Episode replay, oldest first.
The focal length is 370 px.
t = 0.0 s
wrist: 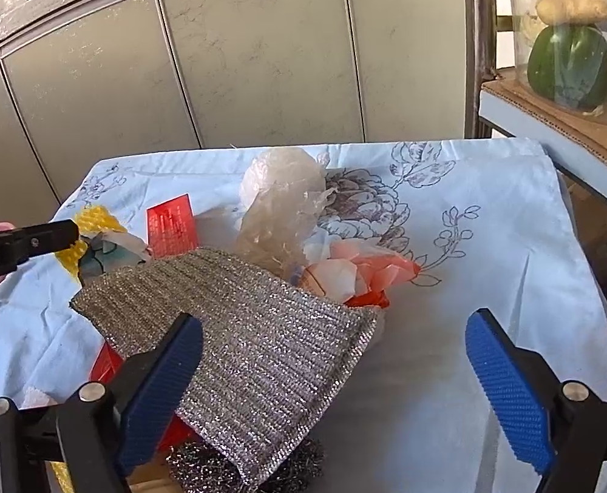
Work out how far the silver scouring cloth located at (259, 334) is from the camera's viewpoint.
6.4 in.
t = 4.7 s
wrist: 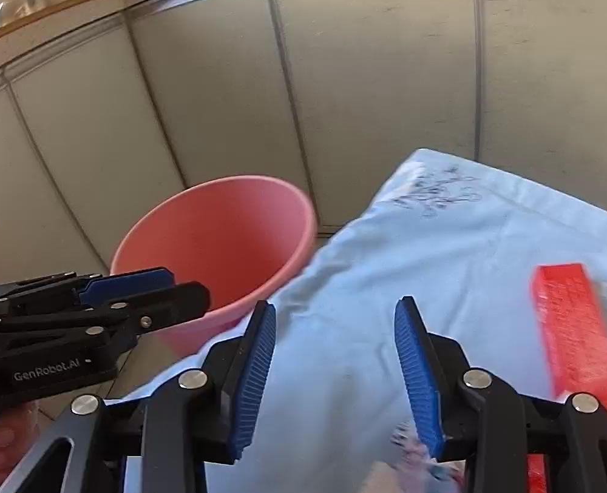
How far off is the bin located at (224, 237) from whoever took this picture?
19.2 in.
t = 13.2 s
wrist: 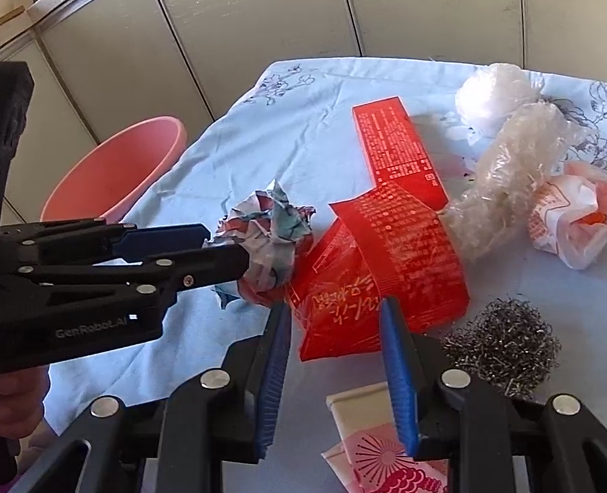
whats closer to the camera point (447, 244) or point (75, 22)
Point (447, 244).
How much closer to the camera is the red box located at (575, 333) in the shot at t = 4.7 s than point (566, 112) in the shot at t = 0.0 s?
3.3 in.
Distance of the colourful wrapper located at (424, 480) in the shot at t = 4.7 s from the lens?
5.9 in.
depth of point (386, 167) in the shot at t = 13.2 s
9.5 in.
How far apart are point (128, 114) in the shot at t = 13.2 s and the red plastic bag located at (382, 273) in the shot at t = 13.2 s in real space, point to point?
37.9 in.
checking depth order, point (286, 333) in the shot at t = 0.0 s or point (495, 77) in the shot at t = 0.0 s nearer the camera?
Point (286, 333) in the shot at t = 0.0 s.
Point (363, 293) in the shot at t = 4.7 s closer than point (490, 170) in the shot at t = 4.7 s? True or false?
True.
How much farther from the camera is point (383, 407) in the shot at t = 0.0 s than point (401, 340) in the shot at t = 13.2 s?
3.1 in.
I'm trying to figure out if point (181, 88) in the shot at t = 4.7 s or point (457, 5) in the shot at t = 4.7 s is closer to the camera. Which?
Point (457, 5) in the shot at t = 4.7 s.
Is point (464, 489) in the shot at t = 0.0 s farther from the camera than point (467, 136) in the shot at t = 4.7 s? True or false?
False.
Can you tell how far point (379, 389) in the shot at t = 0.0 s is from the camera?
7.2 in.
